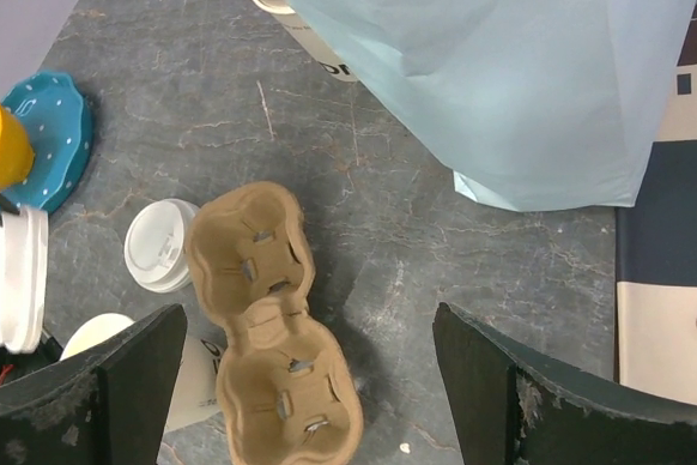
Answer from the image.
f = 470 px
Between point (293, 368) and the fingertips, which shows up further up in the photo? the fingertips
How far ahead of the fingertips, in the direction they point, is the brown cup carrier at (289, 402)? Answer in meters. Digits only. 0.062
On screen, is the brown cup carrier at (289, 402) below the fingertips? yes
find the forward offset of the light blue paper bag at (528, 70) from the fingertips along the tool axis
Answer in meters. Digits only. 0.061
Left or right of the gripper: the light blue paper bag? right
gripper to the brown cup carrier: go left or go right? left
